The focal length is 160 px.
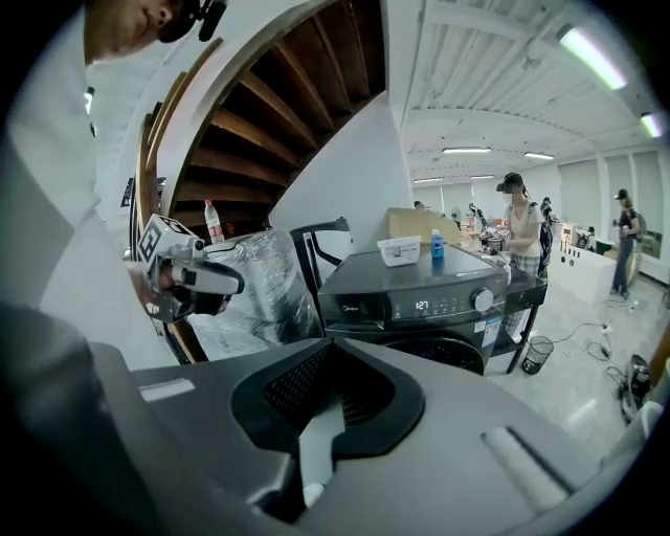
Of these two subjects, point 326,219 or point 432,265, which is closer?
point 432,265

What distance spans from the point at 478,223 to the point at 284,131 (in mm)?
6185

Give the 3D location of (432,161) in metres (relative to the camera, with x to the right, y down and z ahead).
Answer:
(2.755, -2.908, 3.601)

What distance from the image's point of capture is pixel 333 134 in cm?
147.3

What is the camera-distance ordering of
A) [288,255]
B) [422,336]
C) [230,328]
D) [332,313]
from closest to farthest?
1. [422,336]
2. [332,313]
3. [230,328]
4. [288,255]

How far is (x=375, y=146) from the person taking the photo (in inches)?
57.77

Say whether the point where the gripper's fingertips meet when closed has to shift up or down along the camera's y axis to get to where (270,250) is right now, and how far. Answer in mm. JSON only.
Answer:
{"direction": "up", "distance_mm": 117}

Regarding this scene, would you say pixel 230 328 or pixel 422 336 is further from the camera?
pixel 230 328

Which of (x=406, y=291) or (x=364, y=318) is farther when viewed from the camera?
(x=364, y=318)

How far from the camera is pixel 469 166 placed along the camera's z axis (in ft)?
11.912

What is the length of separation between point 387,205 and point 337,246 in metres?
0.814

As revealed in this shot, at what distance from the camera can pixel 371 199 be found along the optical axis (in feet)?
5.466

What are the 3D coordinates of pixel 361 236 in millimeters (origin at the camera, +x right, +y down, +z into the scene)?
(302, -327, 1806)

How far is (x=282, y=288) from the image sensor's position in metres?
0.756

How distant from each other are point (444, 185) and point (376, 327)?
674.1 centimetres

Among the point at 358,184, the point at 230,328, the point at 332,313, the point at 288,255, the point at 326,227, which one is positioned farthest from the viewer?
the point at 358,184

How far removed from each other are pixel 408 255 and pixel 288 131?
1.435 m

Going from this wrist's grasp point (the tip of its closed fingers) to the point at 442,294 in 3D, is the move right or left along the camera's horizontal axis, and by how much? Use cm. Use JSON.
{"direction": "right", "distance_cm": 29.4}

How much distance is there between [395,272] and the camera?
531mm

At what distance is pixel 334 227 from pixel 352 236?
0.514m

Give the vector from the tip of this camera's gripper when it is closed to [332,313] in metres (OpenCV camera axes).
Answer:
(-0.004, 0.106, 0.386)

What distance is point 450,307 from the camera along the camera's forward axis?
0.374 meters

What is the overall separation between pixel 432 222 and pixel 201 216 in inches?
78.53

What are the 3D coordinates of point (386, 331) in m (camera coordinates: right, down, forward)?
(0.153, 0.203, 0.442)

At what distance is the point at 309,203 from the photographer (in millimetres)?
1800

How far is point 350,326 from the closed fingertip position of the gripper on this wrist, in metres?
0.404

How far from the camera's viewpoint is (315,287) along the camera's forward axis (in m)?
1.414
